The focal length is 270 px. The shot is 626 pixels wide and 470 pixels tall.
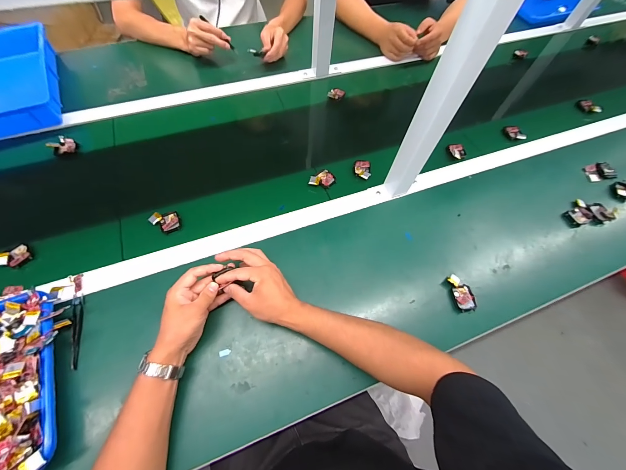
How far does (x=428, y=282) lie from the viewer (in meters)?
0.491

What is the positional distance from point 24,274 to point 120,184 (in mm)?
705

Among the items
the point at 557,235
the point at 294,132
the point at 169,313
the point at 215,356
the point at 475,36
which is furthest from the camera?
the point at 294,132

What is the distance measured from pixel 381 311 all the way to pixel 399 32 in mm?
751

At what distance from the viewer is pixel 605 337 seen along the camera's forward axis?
3.378 ft

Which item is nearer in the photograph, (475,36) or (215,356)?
(475,36)

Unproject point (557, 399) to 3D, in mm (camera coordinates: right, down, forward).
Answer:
(895, 603, 972)

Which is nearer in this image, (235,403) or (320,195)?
(235,403)

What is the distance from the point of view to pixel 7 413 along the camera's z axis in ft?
1.080

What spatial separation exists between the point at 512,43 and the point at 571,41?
0.588 ft

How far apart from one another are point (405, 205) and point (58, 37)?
238.1 cm

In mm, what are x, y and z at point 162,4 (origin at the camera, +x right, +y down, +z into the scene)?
(-923, -1417, 1632)

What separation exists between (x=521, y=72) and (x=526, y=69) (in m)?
0.023

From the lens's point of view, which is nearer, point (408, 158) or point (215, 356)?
point (215, 356)

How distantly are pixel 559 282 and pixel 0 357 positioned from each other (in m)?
0.900

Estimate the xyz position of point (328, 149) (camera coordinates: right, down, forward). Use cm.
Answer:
(5.7, -30.8, 95.9)

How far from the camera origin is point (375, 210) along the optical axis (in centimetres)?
54.7

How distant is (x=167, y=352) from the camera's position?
358 mm

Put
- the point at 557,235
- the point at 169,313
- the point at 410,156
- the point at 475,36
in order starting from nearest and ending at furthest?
the point at 475,36 < the point at 169,313 < the point at 410,156 < the point at 557,235

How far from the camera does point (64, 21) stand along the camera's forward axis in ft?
5.354

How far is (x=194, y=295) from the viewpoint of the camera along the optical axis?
0.410m

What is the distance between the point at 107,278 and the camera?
462 mm

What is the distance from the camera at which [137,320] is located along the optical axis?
1.493 feet
